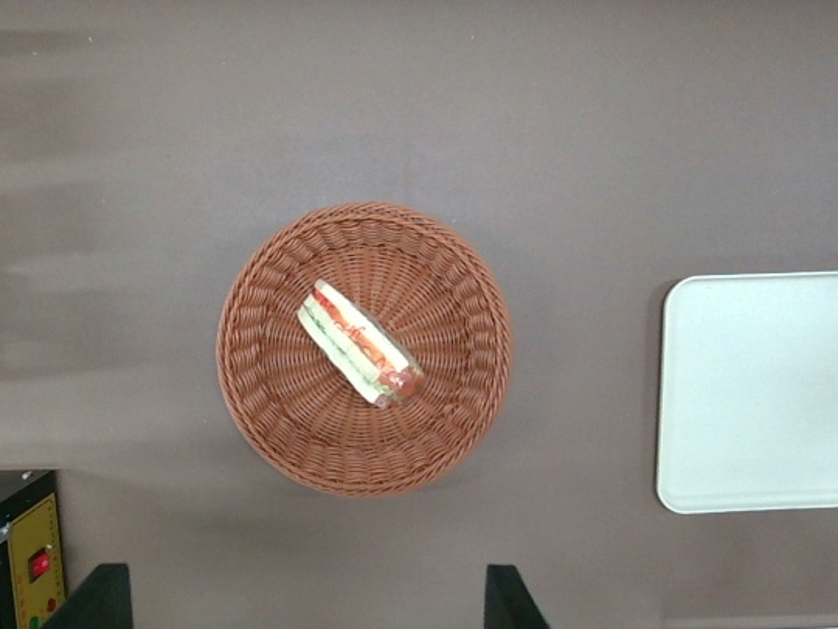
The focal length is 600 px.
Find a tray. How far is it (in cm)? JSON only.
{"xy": [754, 356], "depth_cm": 62.8}
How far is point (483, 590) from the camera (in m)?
0.704
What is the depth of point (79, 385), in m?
0.625
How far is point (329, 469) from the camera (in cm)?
59.6
